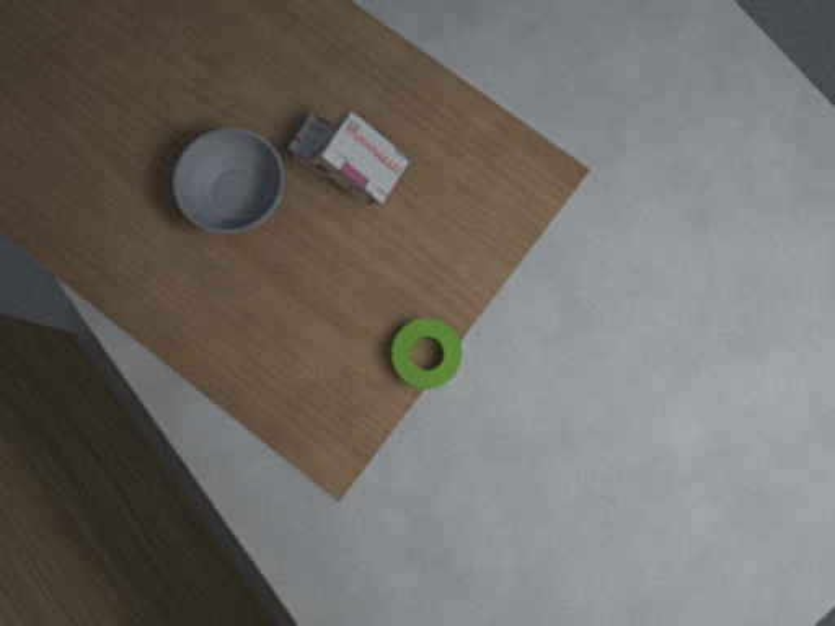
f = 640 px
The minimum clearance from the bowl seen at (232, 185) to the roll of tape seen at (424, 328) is 0.162 m.
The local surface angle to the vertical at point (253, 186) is 89 deg.
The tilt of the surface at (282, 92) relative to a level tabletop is 0 deg.
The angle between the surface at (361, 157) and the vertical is 60 deg.
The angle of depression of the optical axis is 80 deg.
